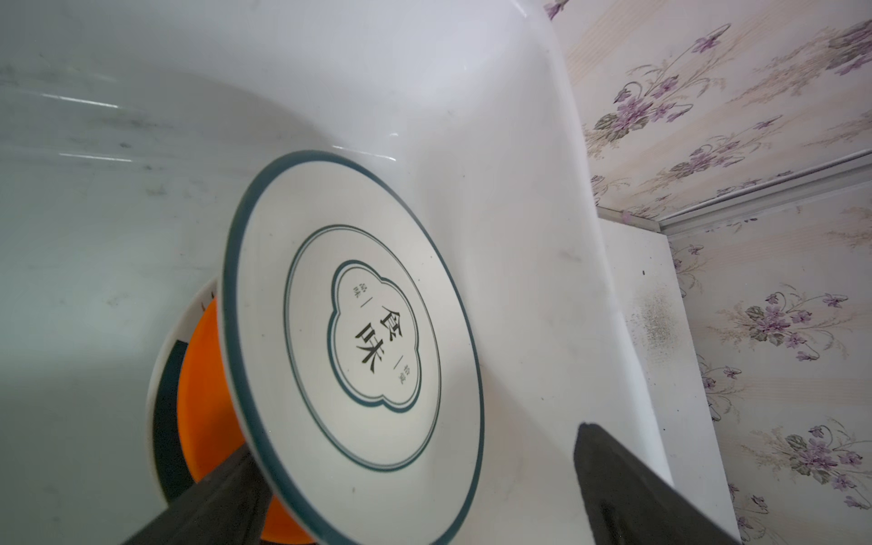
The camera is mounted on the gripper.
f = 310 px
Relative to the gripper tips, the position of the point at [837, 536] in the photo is lower.
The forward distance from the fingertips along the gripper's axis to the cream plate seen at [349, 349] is 4.6 centimetres.
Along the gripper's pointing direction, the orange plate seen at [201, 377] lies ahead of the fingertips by 4.0 centimetres.
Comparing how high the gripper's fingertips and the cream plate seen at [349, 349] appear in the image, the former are lower.
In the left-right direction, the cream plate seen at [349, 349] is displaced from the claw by 3.7 centimetres to the left.
